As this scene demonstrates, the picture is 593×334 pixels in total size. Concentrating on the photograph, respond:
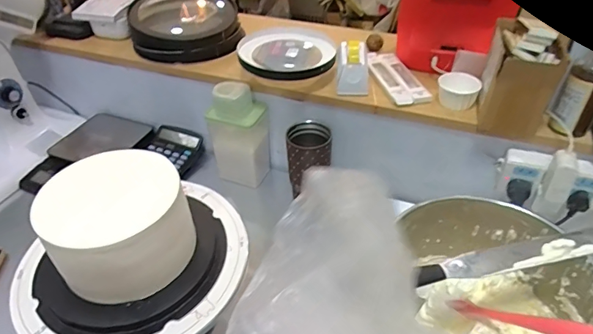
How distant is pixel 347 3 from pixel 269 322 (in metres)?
2.321

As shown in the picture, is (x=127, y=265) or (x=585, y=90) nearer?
(x=127, y=265)

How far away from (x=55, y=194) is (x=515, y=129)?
638 mm

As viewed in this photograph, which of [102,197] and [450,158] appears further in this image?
[450,158]

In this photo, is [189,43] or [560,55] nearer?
[560,55]

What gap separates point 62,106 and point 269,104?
559 millimetres

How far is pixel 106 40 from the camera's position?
3.105ft

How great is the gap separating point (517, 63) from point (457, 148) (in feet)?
0.577

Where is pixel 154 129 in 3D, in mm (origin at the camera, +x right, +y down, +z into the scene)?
(-317, -83, 955)

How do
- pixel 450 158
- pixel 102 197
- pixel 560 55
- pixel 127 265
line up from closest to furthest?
pixel 127 265, pixel 102 197, pixel 560 55, pixel 450 158

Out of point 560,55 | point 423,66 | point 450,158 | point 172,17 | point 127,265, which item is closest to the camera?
point 127,265

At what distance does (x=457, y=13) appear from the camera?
0.754m

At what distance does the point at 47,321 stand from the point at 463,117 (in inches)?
25.93

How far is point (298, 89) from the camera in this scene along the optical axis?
2.536 ft

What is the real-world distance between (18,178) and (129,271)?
1.898 ft

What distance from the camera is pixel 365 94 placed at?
0.741m

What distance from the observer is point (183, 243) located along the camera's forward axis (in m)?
0.513

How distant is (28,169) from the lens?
89.1 cm

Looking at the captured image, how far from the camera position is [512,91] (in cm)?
61.0

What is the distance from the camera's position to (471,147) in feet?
2.329

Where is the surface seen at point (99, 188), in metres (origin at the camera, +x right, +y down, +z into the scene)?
(-0.245, 0.027, 0.531)

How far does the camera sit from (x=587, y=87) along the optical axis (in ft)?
1.975

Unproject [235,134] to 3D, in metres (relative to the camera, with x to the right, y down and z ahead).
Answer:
(-0.118, -0.063, 0.820)
